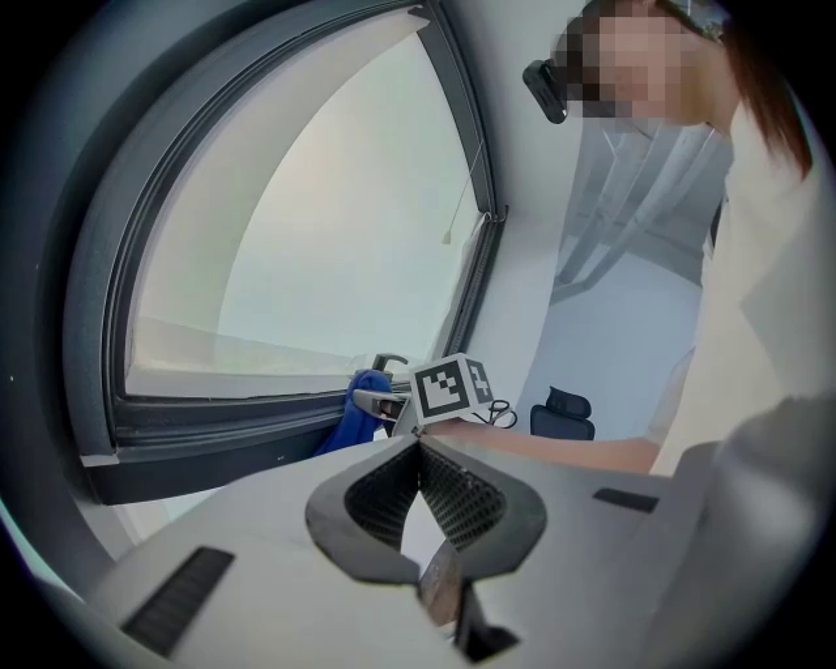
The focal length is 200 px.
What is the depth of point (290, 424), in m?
0.20
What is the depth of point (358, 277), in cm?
32.7
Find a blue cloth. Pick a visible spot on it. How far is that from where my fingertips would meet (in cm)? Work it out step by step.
Where the fingertips would meet: pixel (429, 426), depth ≈ 11.0 cm
Blue cloth: pixel (354, 417), depth ≈ 27.3 cm
Forward = object depth - fingertip depth = 27.3 - 11.0 = 16.3 cm
Right of the fingertips ≈ -9.9 cm
Down from the fingertips ≈ 6.7 cm
Distance = √(forward² + right² + down²) = √(16.3² + (-9.9)² + 6.7²) = 20.2 cm
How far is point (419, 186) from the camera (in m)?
0.38
